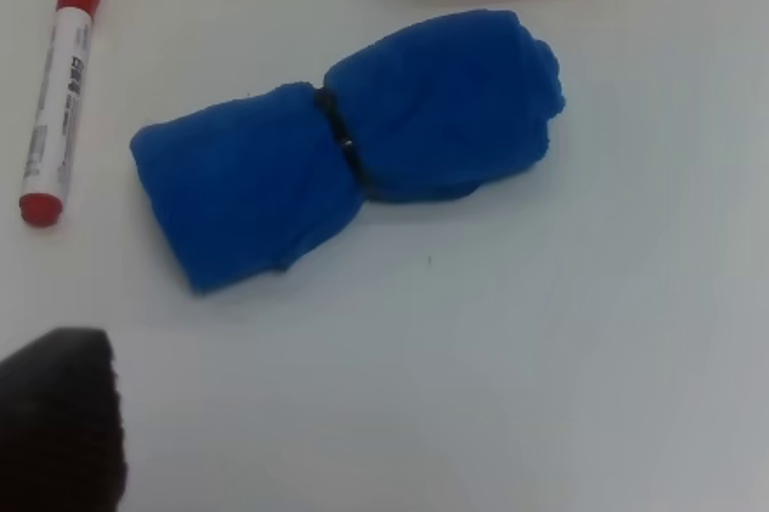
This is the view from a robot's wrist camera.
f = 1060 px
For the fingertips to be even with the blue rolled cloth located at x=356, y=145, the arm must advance 0.271 meters.
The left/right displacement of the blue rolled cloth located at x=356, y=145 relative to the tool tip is 0.064 meters to the left.
